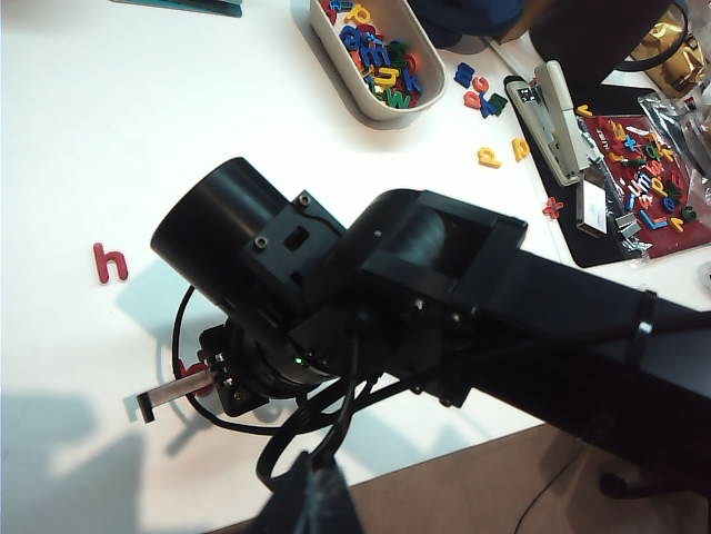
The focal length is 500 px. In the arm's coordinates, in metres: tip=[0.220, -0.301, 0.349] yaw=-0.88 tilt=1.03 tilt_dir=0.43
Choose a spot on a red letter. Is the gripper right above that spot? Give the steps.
Red letter: pixel (114, 256)
Going straight down, the gripper lands at: (160, 507)
Error right in the image ≈ -0.070 m
Error up in the image ≈ 0.176 m
Image right, in the arm's axes = (cos(yaw), sin(yaw)) = (cos(-0.88), sin(-0.88)) = (0.637, -0.771)
Image up, in the arm's axes = (-sin(yaw), cos(yaw)) = (0.771, 0.637)
Move = error right × image right + error up × image up = -0.070 × (0.637, -0.771) + 0.176 × (0.771, 0.637) = (0.091, 0.166) m
Goal = tip + move = (0.220, -0.301) + (0.091, 0.166) = (0.311, -0.135) m
Distance to move = √(0.091² + 0.166²) = 0.189 m
Lined up (within 0.02 m)? 0.189 ≥ 0.02, so no
